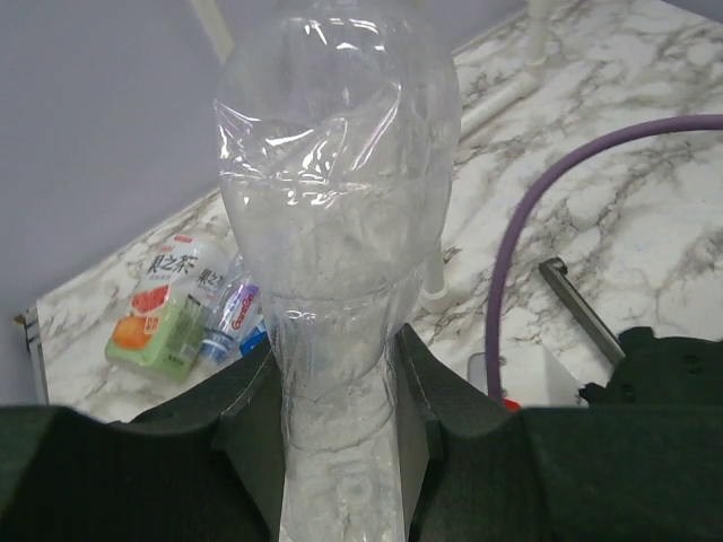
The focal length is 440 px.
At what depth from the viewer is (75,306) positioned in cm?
65.1

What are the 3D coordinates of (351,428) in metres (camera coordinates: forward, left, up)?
(0.130, 0.004, -0.045)

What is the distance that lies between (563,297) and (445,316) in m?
0.129

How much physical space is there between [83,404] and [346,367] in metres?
0.575

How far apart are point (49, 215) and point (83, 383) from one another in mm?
239

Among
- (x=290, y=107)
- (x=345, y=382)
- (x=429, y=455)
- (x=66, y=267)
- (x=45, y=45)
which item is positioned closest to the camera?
(x=429, y=455)

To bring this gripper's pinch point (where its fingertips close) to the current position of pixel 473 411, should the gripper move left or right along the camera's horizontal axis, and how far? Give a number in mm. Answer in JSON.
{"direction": "right", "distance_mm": 25}

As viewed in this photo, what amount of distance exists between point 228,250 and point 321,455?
0.539m

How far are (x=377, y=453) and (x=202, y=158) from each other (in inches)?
25.33

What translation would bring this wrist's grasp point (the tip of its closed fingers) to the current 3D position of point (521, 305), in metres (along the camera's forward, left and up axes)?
(0.353, -0.184, -0.014)

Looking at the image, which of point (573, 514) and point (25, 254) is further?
point (25, 254)

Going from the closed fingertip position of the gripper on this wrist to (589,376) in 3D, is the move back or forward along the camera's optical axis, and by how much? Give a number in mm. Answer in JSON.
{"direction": "forward", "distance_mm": 297}

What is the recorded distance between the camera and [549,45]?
0.726 metres

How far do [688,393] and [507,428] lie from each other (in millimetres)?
165

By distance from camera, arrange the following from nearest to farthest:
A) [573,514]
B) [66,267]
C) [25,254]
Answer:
[573,514] < [25,254] < [66,267]

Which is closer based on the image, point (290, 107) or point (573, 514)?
point (573, 514)

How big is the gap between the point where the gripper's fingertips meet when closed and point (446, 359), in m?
0.360

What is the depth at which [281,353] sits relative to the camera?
118 mm

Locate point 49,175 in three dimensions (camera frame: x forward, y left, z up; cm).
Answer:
(57.6, 41.6, 13.3)

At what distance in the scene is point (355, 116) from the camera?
0.354 feet

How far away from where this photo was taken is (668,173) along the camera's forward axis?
0.552 meters

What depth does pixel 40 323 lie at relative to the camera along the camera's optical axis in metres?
0.648

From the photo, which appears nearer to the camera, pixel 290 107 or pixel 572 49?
pixel 290 107

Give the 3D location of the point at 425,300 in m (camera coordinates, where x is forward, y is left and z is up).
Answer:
(0.497, -0.067, -0.027)

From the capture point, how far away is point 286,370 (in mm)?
123

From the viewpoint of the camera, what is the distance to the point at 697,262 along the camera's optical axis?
1.587 feet

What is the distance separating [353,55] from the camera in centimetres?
10.6
